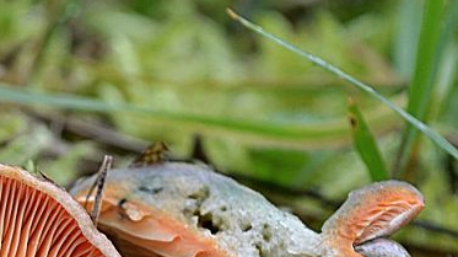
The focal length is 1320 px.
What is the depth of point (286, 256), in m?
0.243
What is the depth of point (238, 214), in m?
0.247
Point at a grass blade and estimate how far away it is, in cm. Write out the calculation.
Pixel: (366, 144)
Endpoints: (349, 98), (381, 180)
Apparent size = √((381 - 349)² + (180 - 98)²) = 88 px
Actual size ≈ 1.9 cm
Distance from the camera = focal length · actual size / apparent size = 1320 · 1.9 / 88 = 28.5 cm
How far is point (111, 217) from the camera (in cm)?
24.8
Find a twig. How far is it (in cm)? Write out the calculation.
Pixel: (98, 188)
Endpoints: (93, 224), (106, 155)
Apparent size = √((106 - 93)² + (224 - 155)²) = 70 px
Actual size ≈ 1.3 cm
Distance from the camera = focal length · actual size / apparent size = 1320 · 1.3 / 70 = 24.5 cm
